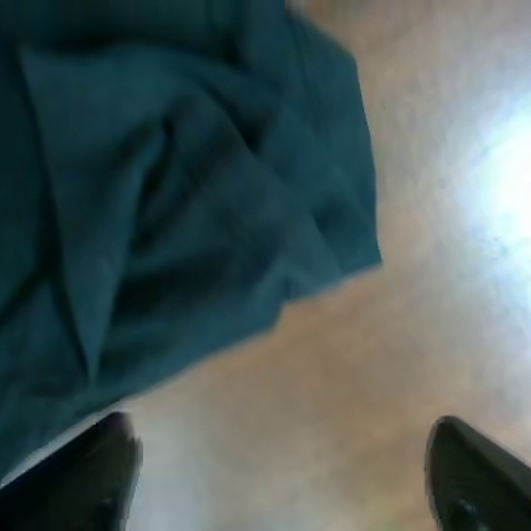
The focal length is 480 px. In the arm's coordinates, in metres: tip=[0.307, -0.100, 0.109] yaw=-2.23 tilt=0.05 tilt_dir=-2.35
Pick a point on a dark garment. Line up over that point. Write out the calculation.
Dark garment: at (93, 160)
Where the gripper would land: (267, 239)
Offset right in the picture ≈ -0.065 m
Offset up in the picture ≈ 0.030 m
Picture right, in the arm's axes = (cos(yaw), sin(yaw)) = (cos(-2.23), sin(-2.23)) = (-0.612, -0.790)
Picture up, in the arm's axes = (-sin(yaw), cos(yaw)) = (0.790, -0.612)
Move = offset right · picture right + offset up · picture up = -0.065 · (-0.612, -0.790) + 0.030 · (0.790, -0.612) = (0.063, 0.033) m
Goal = tip + move = (0.307, -0.100) + (0.063, 0.033) = (0.370, -0.067) m
Distance to move = √(0.063² + 0.033²) = 0.071 m
Already lined up (within 0.02 m)? 0.071 ≥ 0.02, so no
